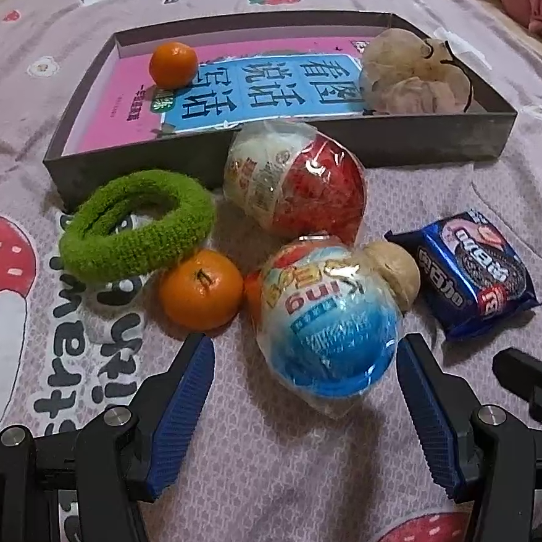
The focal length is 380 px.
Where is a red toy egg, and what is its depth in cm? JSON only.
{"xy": [297, 186], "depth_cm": 15.7}
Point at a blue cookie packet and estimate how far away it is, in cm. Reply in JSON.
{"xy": [473, 279], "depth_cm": 15.9}
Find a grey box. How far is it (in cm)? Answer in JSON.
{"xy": [439, 140], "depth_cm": 23.0}
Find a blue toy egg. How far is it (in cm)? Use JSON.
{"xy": [331, 328], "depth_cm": 11.9}
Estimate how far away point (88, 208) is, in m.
0.174
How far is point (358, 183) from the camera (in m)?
0.167
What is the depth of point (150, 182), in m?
0.184
